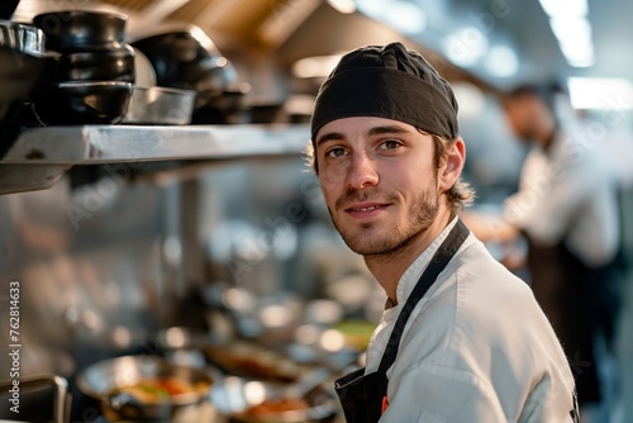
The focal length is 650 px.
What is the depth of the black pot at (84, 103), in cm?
115.3
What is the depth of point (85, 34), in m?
1.251
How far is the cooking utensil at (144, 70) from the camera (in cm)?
161.0
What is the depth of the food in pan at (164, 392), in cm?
244.9
